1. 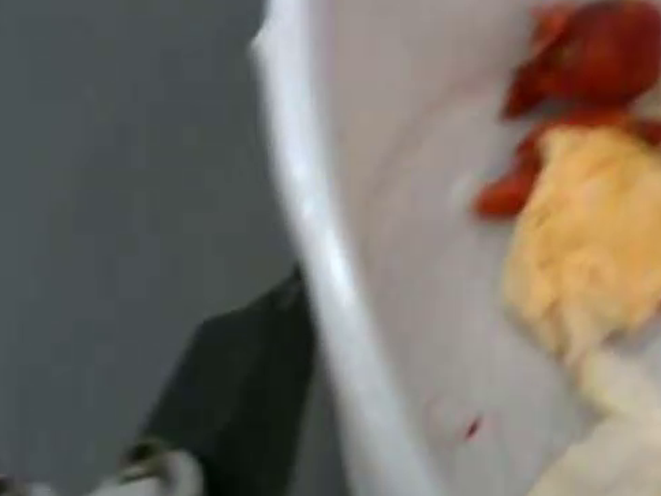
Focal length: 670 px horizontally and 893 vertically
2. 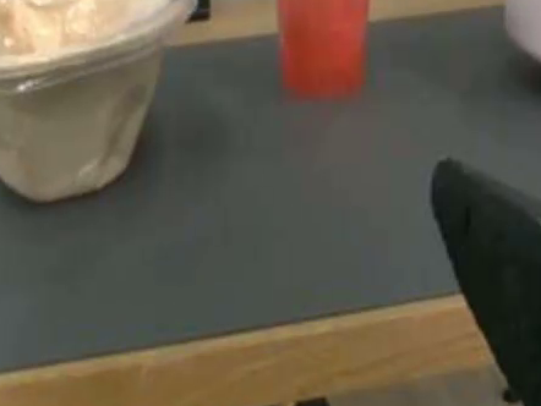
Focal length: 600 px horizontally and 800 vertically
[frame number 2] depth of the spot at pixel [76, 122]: 0.26 meters
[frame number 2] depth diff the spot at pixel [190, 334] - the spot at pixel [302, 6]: -0.18 meters
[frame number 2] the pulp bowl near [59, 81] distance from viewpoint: 0.23 meters
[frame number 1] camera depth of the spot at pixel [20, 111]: 0.19 meters
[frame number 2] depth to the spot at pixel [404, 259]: 0.26 meters
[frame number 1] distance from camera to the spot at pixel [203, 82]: 0.21 meters
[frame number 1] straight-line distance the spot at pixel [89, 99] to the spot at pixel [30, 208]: 0.03 meters
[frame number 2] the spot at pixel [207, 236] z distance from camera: 0.27 meters
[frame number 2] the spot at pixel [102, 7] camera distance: 0.38 meters
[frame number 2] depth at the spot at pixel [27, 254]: 0.25 meters
